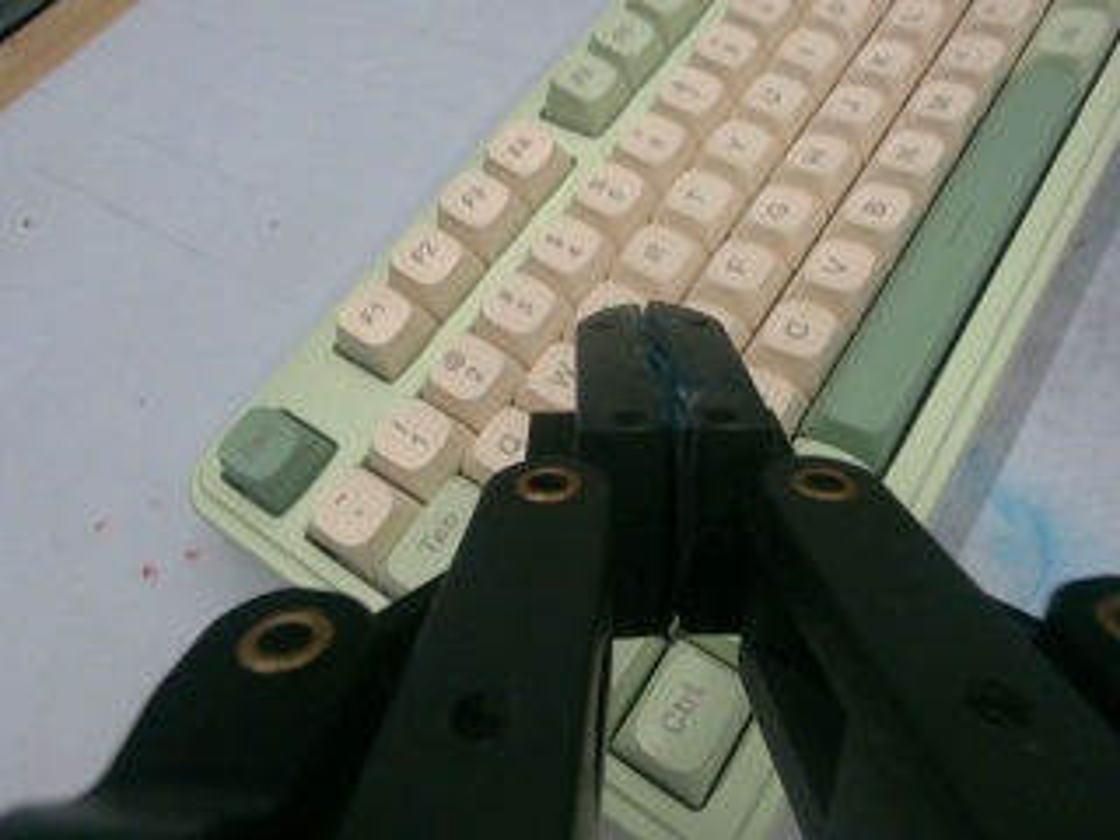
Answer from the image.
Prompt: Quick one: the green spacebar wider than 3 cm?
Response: no

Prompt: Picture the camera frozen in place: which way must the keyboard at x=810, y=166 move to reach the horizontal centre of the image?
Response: left

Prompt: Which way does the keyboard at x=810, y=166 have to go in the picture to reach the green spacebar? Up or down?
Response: down

